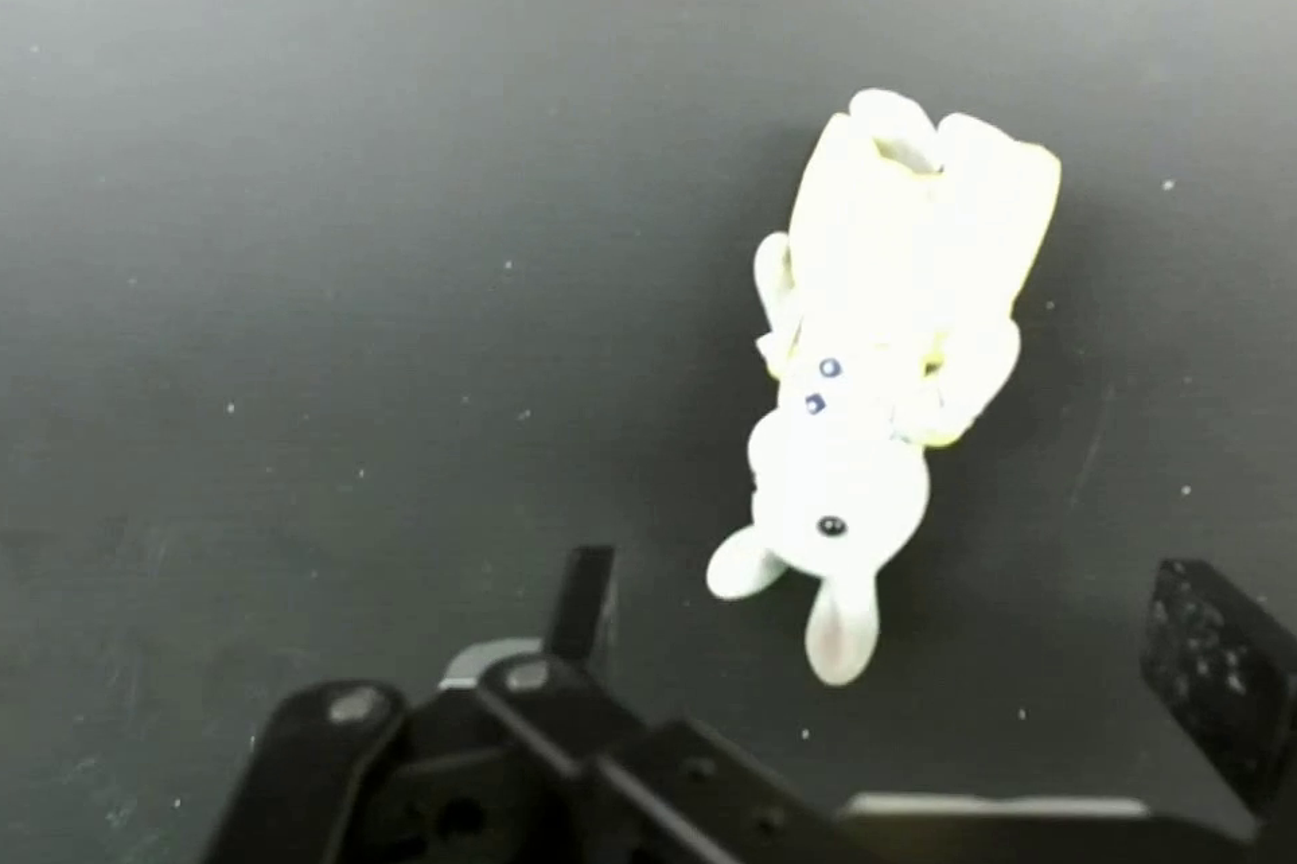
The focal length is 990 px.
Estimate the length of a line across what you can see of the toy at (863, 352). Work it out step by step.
Real size ≈ 9.7 cm
Edges: (743, 598), (978, 120)
Apparent size = √((978 - 743)² + (598 - 120)²) = 533 px
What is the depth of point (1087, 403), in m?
0.185
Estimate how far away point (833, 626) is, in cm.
18.1
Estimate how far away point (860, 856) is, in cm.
7.8
